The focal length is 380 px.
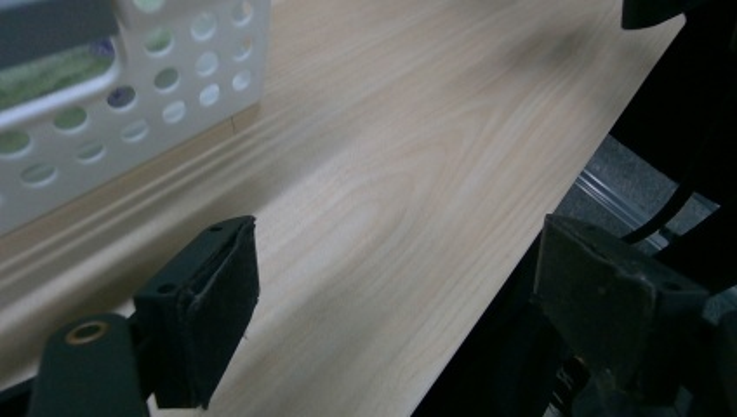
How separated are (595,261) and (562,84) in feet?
0.731

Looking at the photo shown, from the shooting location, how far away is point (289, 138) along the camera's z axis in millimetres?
171

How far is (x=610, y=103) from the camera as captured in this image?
0.850 ft

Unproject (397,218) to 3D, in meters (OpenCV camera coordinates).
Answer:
(0.012, 0.004, 0.166)

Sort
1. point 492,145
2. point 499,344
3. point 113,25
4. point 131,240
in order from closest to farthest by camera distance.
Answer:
point 113,25 → point 131,240 → point 492,145 → point 499,344

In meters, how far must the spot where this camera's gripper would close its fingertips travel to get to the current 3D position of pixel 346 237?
0.045

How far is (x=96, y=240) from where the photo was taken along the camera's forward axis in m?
0.127

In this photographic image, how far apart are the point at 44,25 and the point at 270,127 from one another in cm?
9.9

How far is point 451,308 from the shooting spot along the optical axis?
151 mm

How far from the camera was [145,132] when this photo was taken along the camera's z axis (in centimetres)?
13.2

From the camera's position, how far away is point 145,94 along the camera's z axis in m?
0.120

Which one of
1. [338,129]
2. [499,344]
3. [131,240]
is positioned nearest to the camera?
[131,240]

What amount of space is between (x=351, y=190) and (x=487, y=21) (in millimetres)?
187

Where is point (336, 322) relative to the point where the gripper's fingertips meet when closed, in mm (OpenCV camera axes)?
(-21, 34, 23)

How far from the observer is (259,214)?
0.487 ft

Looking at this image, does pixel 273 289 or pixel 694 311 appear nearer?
pixel 694 311

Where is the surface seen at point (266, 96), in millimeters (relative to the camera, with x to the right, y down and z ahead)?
(-48, -54, 179)

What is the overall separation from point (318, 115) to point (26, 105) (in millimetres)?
109

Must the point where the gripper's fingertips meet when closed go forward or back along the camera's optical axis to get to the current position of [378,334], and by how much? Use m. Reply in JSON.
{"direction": "forward", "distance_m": 0.025}

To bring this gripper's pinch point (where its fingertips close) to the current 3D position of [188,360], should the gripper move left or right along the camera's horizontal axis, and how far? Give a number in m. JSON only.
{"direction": "left", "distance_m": 0.040}

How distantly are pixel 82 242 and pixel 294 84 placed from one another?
11.3 cm

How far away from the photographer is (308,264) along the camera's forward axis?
144mm

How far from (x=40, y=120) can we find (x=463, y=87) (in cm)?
19.6

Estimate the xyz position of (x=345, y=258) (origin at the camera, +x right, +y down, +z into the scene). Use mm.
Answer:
(-9, 19, 149)

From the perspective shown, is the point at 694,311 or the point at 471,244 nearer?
the point at 694,311

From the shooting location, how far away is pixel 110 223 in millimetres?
131
